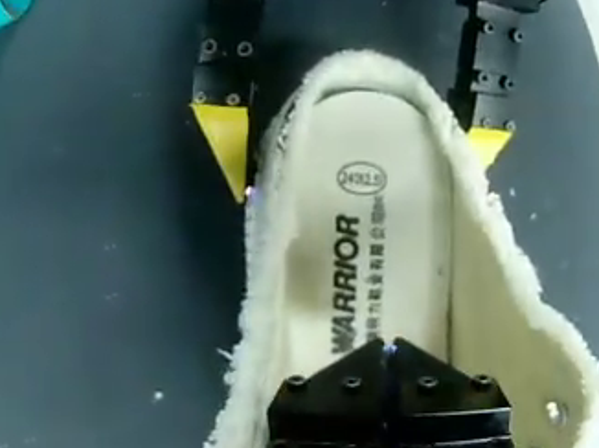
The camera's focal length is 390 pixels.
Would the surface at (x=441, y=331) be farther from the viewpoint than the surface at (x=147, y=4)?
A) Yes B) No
B
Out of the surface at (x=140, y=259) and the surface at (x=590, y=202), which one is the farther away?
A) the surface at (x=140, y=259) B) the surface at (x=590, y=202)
B
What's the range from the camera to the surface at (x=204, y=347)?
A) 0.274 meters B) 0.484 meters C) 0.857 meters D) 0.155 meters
D
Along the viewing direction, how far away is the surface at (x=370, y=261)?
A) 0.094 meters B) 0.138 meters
B
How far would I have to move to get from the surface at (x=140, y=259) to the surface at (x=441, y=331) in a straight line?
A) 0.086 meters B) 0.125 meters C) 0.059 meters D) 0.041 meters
B
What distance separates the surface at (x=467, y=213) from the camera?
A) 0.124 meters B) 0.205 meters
A
